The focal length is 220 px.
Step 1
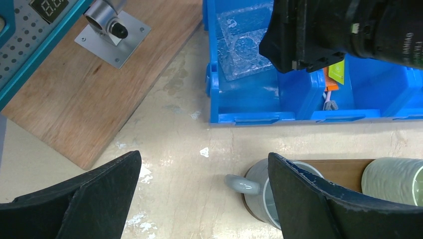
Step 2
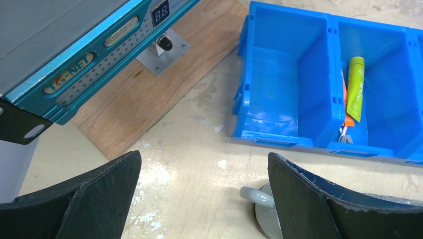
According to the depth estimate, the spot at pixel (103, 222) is 9.7 cm from the camera.
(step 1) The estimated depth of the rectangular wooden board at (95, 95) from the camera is 37.3 cm.
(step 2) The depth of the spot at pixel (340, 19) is 38.9 cm.
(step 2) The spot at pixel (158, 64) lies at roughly 43.4 cm from the camera.
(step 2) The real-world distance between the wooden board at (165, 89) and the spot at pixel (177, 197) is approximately 20.4 cm.
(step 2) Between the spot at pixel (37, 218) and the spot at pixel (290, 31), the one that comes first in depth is the spot at pixel (37, 218).
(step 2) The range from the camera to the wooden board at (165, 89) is 42.2 cm.
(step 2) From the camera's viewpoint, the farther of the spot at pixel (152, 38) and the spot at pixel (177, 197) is the spot at pixel (177, 197).
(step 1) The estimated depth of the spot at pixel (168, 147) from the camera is 38.0 cm.
